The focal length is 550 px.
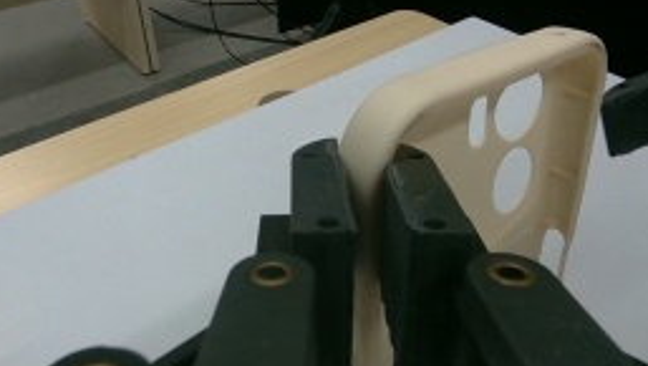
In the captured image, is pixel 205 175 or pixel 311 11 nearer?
pixel 205 175

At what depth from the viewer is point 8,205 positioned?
0.400m

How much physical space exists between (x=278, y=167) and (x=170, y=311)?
0.449 feet

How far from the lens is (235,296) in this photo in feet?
0.211

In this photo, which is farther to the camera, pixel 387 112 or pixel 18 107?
pixel 18 107

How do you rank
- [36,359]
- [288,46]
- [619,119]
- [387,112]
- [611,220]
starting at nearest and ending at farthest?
1. [387,112]
2. [619,119]
3. [36,359]
4. [611,220]
5. [288,46]

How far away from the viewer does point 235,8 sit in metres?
2.154

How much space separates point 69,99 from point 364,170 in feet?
5.953

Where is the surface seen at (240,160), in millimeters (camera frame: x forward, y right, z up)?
(409, -63, 17)

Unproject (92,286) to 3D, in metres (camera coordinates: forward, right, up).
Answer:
(0.320, -0.136, -0.060)

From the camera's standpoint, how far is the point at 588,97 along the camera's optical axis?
0.183 metres

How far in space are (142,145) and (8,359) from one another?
0.698 feet

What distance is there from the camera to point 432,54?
1.741 ft

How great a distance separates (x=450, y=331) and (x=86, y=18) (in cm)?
232.2

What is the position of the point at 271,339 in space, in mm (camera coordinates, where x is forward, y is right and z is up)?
(57, -5, -16)

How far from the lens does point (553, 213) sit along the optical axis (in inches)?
8.00

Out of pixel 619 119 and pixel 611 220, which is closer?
pixel 619 119

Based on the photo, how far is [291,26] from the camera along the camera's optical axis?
163.6 centimetres

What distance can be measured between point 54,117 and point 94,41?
492 mm

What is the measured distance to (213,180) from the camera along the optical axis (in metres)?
0.391

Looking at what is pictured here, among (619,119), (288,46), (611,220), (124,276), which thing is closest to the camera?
(619,119)

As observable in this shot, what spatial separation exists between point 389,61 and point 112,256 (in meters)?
0.311

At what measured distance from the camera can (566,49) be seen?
0.517ft
